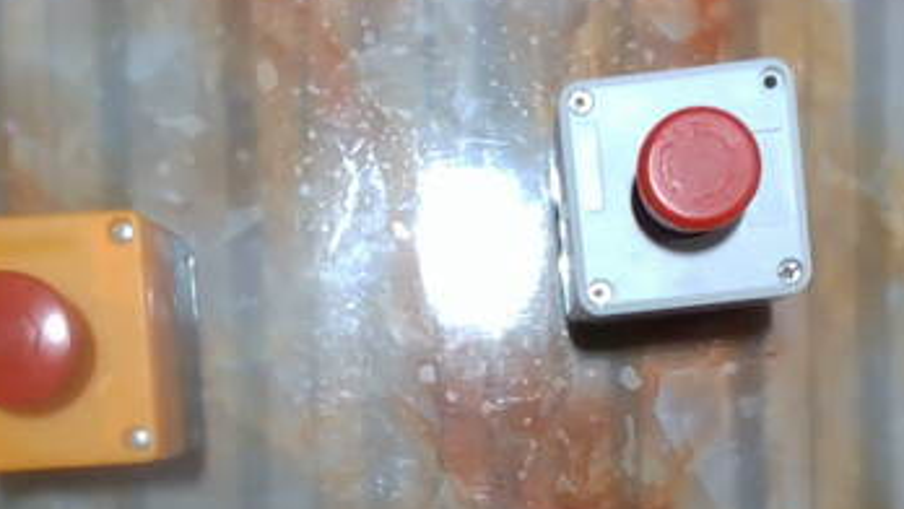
Determine the physical width of the red cap at (700, 157). Measure in centimeters. No need to be exact. Just the number. 3
depth from camera for the red cap at (700, 157)
Measure in centimeters. No need to be exact. Just the number. 33
